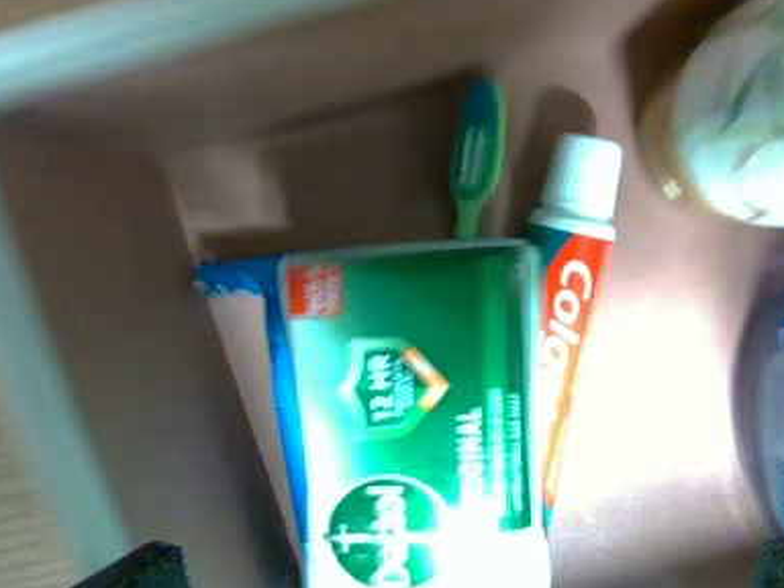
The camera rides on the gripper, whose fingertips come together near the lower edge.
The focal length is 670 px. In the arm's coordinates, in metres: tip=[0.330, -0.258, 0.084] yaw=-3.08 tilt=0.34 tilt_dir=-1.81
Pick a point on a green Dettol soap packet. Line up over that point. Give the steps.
Green Dettol soap packet: at (411, 317)
Spot straight below the gripper: (426, 476)
Error right in the picture ~ -0.003 m
Error up in the picture ~ 0.033 m
Picture right, in the arm's axes = (cos(yaw), sin(yaw)) = (cos(-3.08), sin(-3.08)) = (-0.998, -0.062)
Picture up, in the arm's axes = (-sin(yaw), cos(yaw)) = (0.062, -0.998)
Move = error right * picture right + error up * picture up = -0.003 * (-0.998, -0.062) + 0.033 * (0.062, -0.998) = (0.005, -0.033) m
Target = tip + move = (0.330, -0.258) + (0.005, -0.033) = (0.335, -0.291) m
Distance to move = sqrt(0.005**2 + (-0.033)**2) = 0.033 m
Lined up before moving (within 0.02 m)? 0.033 >= 0.02, so no
